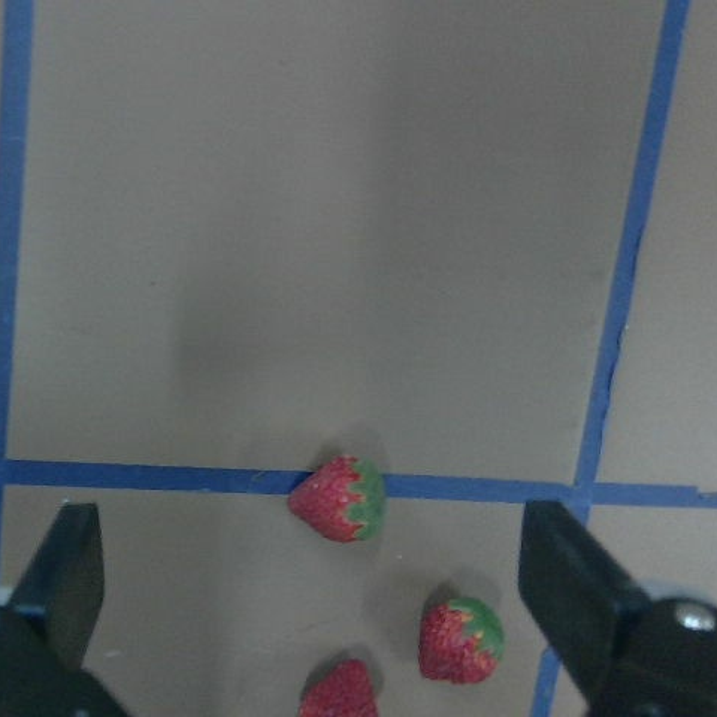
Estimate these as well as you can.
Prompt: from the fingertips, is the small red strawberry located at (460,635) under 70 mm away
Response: No

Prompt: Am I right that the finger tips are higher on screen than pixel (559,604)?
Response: Yes

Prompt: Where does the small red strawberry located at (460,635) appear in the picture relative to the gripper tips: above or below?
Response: Below

